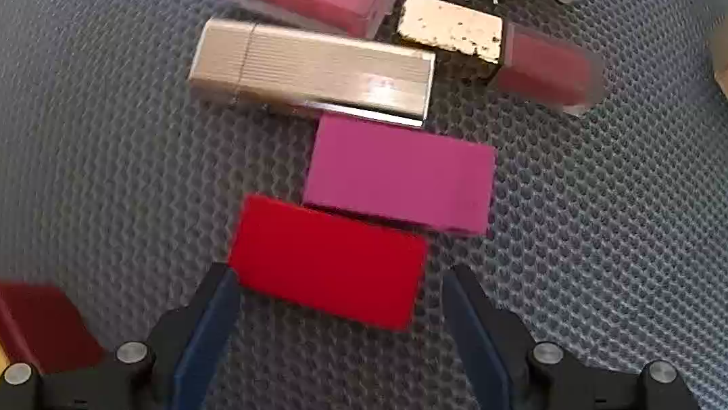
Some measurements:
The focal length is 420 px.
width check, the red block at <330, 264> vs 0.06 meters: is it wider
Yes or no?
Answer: no
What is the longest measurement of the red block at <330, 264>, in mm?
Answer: It's about 62 millimeters long.
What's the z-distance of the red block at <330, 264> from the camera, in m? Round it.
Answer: 0.13 meters or so.
